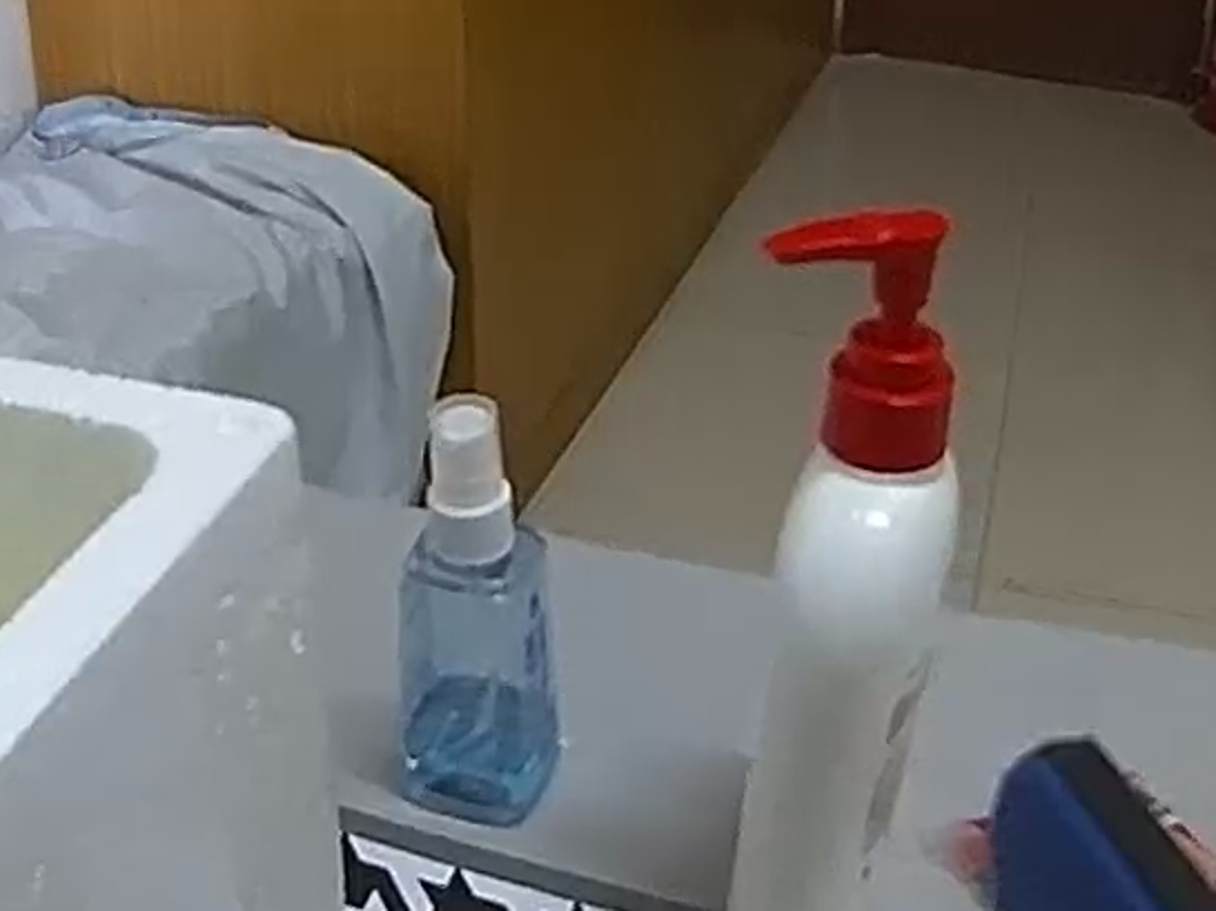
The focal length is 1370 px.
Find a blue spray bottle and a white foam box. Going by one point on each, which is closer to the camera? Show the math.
Blue spray bottle: at (479, 691), depth ≈ 36.5 cm
White foam box: at (59, 662), depth ≈ 21.1 cm
Compare the depths: 21.1 < 36.5
Answer: white foam box
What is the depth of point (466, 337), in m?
1.540
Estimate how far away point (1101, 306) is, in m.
2.267
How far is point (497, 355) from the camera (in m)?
1.622
